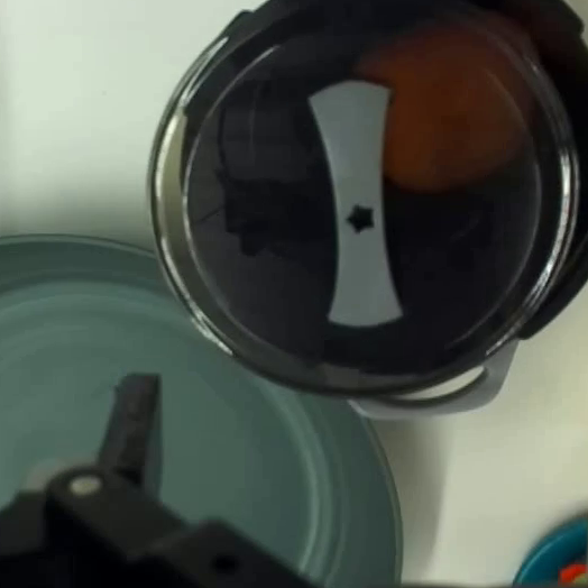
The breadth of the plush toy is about 3.6cm.
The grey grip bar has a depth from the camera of 21.6cm.
